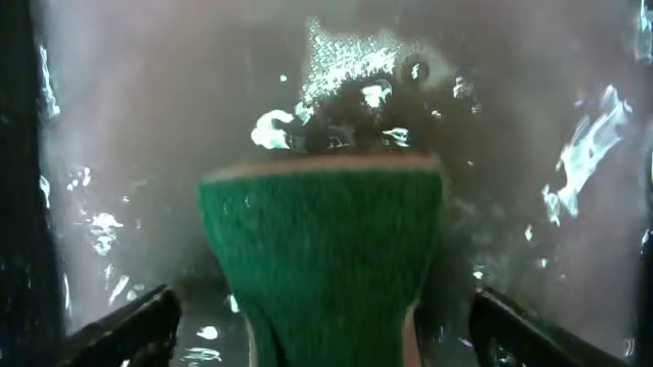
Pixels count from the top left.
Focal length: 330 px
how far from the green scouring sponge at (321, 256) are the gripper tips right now roughly 1.6 cm
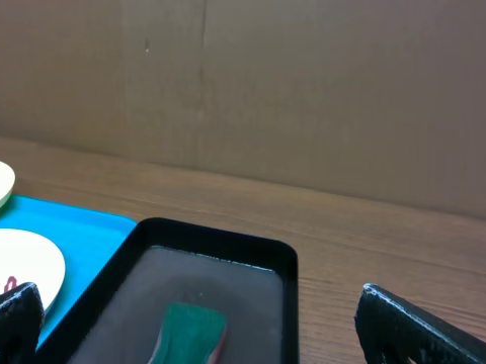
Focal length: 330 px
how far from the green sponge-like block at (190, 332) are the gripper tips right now roughly 19.8 cm
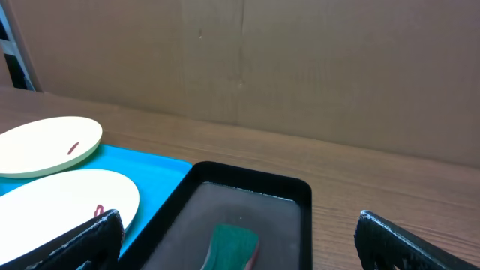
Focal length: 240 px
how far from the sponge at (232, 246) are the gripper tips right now roughly 19.8 cm
